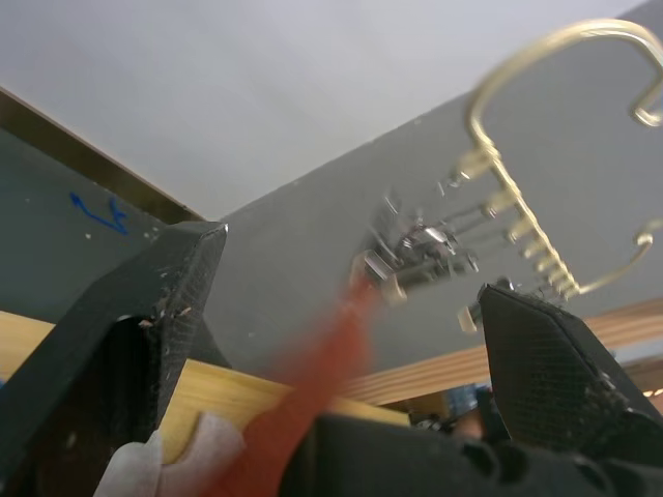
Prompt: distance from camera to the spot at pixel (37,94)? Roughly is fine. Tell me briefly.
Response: The depth is 0.81 m.

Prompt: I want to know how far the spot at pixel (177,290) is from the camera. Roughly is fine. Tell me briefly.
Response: I'd say 0.07 m.

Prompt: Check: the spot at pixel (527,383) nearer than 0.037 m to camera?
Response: nope

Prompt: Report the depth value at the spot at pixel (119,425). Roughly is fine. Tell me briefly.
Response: It's roughly 0.06 m from the lens.

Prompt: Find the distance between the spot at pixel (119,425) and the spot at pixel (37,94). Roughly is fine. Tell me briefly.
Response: The distance is about 0.98 m.

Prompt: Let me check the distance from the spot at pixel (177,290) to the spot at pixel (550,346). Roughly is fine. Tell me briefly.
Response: Approximately 0.07 m.

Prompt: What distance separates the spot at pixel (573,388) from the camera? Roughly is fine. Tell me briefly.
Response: Roughly 0.07 m from the viewpoint.

